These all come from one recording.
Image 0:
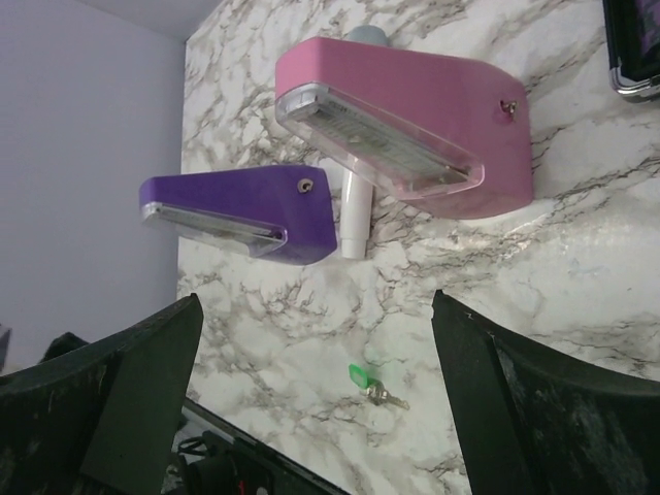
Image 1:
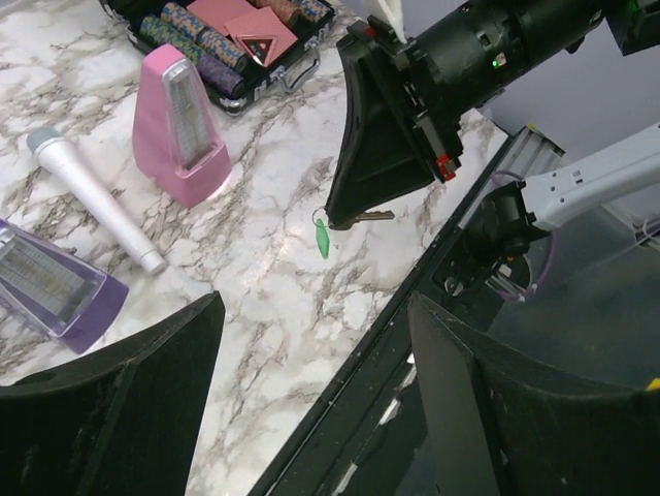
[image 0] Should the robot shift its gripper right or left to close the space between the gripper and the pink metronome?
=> right
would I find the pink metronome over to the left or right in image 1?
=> left
